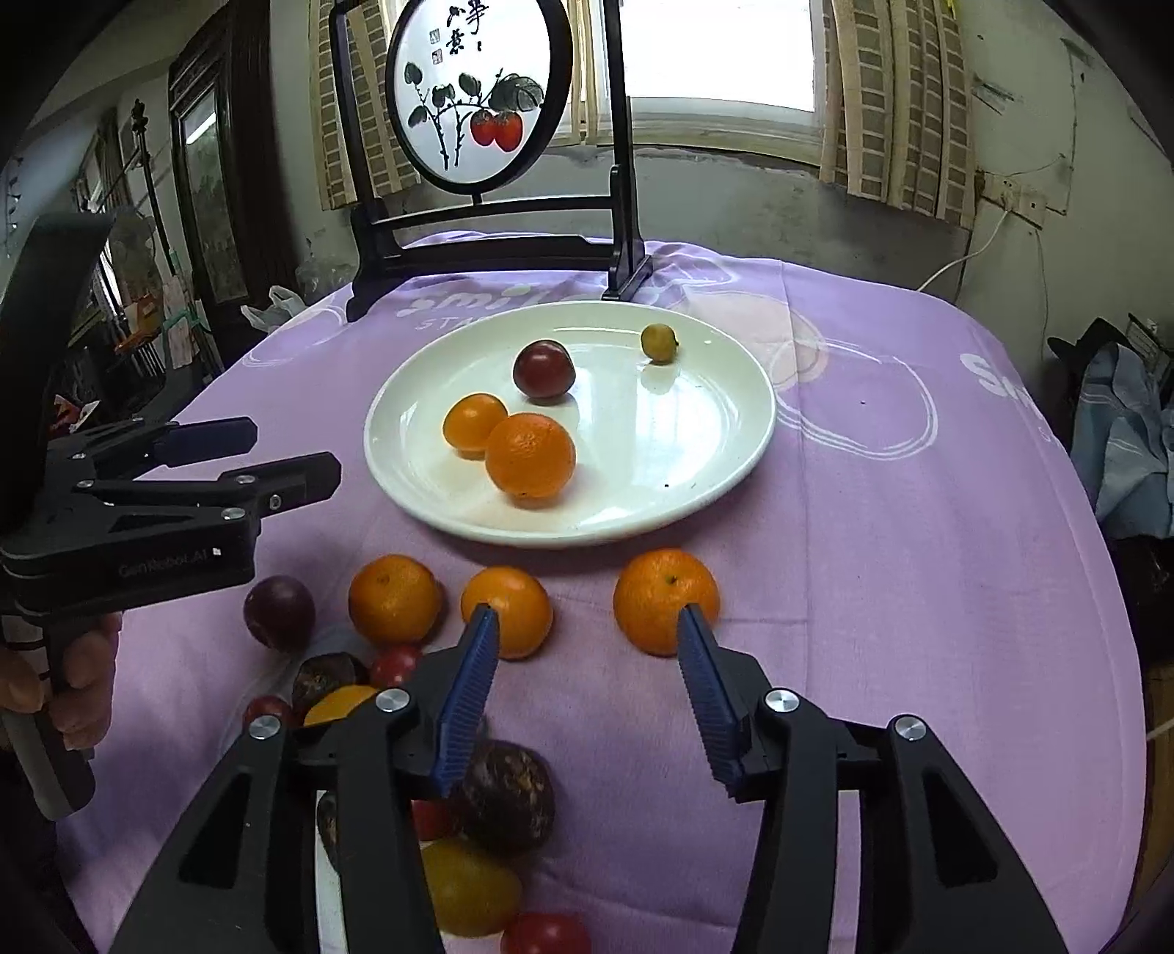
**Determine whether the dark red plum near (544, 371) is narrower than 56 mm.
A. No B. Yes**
B

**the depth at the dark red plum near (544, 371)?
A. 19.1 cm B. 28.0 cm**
B

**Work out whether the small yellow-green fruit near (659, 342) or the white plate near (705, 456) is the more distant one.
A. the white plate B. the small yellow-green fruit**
B

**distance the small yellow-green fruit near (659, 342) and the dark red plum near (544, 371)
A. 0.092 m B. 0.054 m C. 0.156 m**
A

